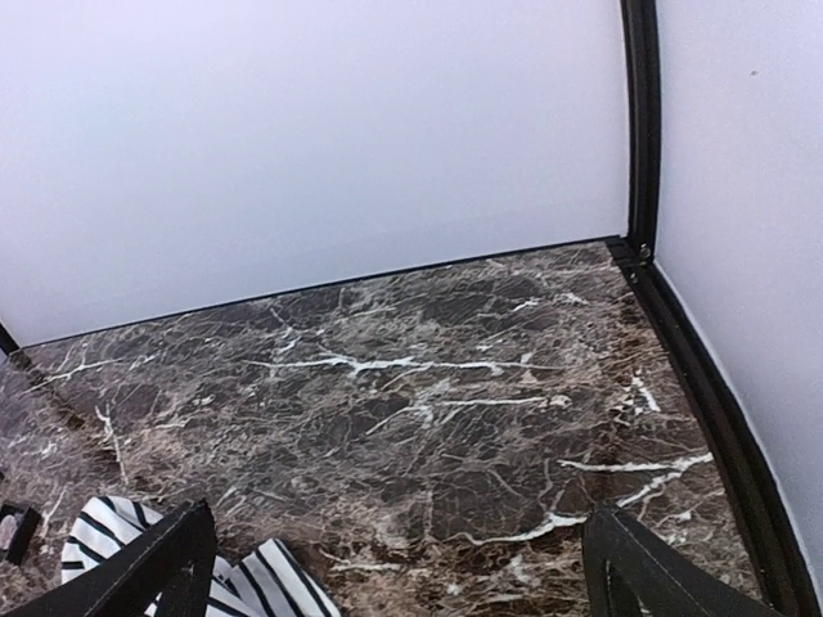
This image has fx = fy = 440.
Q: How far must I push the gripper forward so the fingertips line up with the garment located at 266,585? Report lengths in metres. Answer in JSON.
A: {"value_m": 0.09}
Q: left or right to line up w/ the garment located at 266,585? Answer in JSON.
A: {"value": "left"}
